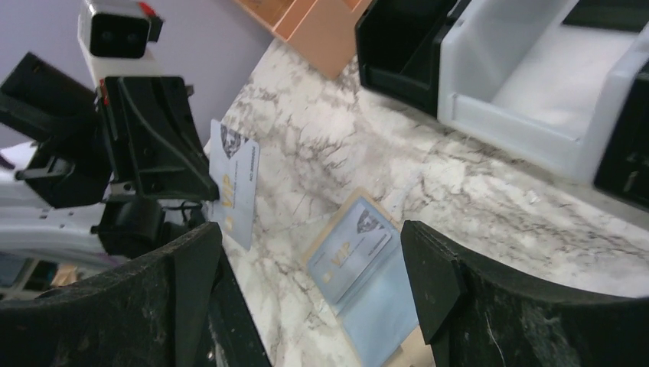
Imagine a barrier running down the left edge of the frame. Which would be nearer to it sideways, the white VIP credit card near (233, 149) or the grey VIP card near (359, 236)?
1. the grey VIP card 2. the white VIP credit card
2.
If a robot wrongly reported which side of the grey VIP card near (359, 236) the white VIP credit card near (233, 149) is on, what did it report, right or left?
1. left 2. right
2.
